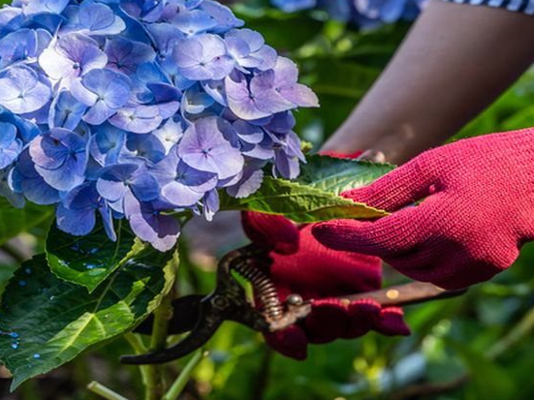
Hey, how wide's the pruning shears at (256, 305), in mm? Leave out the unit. 53
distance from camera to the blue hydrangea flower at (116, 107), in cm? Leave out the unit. 104.3
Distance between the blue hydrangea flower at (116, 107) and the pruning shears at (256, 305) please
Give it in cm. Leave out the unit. 21.0
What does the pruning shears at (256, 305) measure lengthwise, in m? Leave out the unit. 0.198
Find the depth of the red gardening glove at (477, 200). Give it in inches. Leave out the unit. 43.1
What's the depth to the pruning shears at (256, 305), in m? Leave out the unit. 1.206
